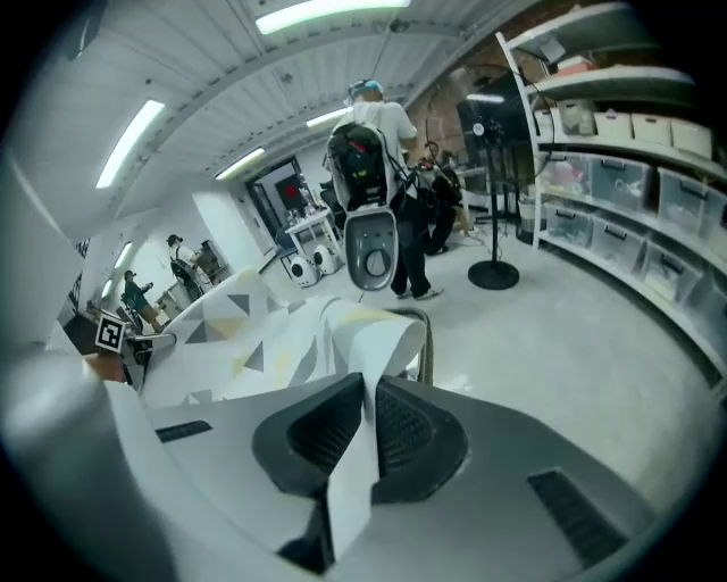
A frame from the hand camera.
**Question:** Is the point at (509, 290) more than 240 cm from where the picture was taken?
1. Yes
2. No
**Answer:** 2. No

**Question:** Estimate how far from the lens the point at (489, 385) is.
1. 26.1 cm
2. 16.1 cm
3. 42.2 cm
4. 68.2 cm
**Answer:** 4. 68.2 cm

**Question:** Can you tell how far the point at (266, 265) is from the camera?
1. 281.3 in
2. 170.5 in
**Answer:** 2. 170.5 in

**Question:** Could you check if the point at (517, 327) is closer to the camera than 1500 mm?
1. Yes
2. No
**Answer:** 1. Yes

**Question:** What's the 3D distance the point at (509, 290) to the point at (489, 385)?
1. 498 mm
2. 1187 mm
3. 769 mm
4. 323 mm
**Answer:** 3. 769 mm

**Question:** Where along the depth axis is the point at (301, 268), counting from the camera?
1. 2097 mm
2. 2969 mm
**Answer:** 1. 2097 mm

